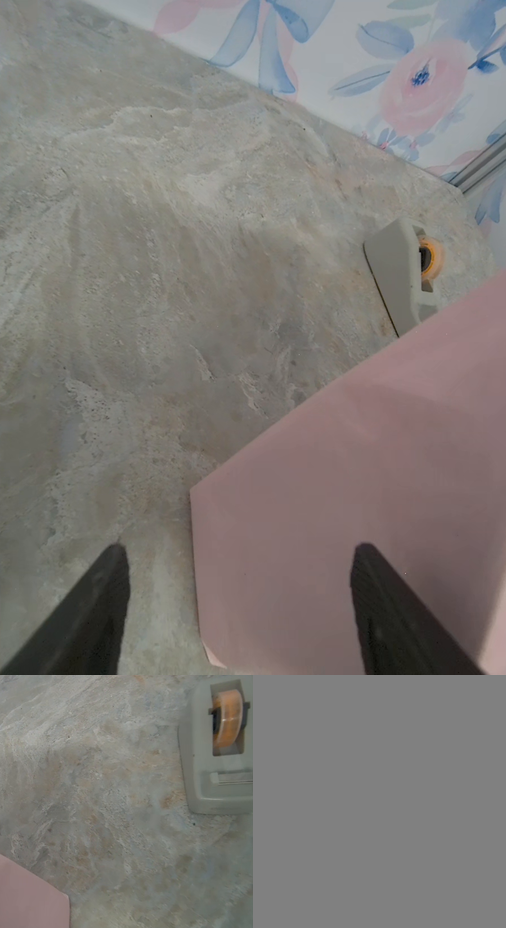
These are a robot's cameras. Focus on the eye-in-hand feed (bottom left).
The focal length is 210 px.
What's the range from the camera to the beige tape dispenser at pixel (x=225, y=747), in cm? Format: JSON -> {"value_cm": 24.2}
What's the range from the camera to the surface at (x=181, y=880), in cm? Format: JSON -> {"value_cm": 22.9}
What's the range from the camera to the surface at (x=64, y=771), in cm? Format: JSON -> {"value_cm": 29.0}
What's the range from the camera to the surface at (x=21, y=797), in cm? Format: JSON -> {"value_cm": 27.6}
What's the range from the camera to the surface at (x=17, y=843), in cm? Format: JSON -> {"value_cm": 24.7}
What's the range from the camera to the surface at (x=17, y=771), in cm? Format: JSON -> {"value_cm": 29.5}
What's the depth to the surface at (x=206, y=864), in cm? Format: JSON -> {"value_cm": 23.6}
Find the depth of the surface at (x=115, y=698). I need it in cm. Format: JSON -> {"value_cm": 33.9}
